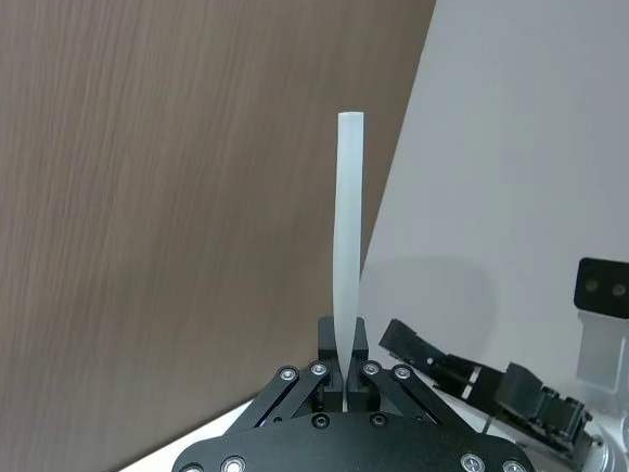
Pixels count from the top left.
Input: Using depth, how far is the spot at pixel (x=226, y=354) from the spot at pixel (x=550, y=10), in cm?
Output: 72.0 centimeters
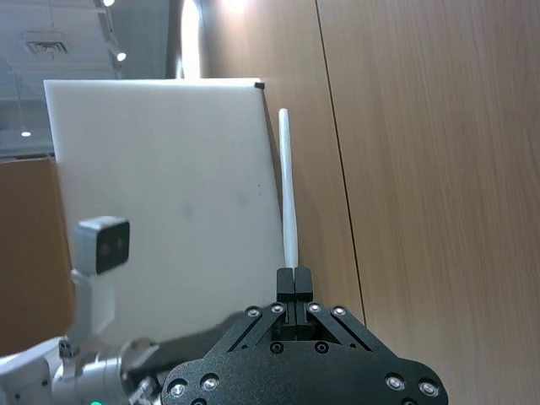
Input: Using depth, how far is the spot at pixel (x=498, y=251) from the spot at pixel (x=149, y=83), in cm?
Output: 81.7 centimeters
